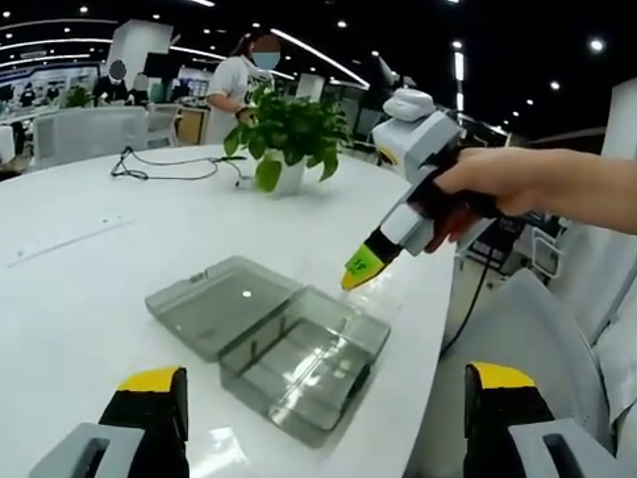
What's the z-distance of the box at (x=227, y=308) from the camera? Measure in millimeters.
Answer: Approximately 293 mm
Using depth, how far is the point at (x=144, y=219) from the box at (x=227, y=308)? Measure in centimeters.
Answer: Approximately 31.7 cm
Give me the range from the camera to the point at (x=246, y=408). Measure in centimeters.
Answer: Approximately 21.3 cm
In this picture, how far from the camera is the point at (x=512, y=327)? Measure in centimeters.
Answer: Approximately 26.5 cm
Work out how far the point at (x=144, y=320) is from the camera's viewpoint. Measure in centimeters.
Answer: Approximately 26.5 cm
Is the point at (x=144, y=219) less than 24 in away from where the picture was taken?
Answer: Yes
